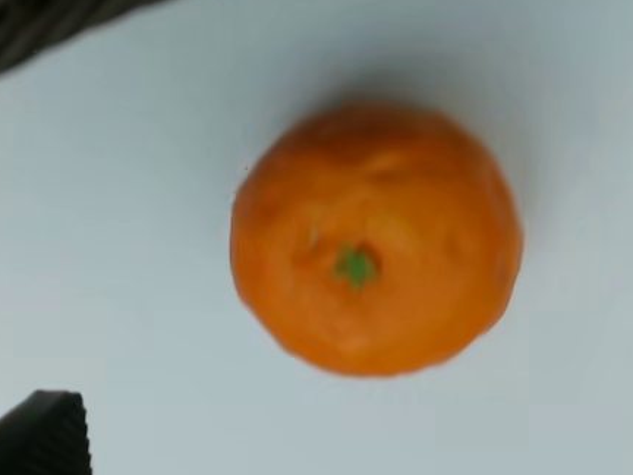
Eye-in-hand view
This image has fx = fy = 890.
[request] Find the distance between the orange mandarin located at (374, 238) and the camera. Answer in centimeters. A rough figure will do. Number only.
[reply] 20
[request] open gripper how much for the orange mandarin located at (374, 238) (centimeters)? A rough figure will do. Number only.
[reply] 7
